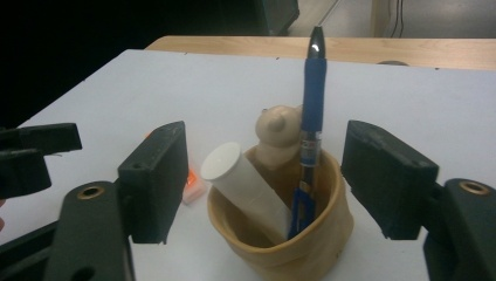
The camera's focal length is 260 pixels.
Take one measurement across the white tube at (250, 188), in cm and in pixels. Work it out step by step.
Actual size ≈ 6.8 cm
Edge pixels: (210, 152), (289, 222)
Size in pixels = √((289 - 210)² + (222 - 152)²) = 106 px
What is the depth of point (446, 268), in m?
0.062
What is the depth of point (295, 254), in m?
0.124
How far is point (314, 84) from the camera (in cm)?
13.3
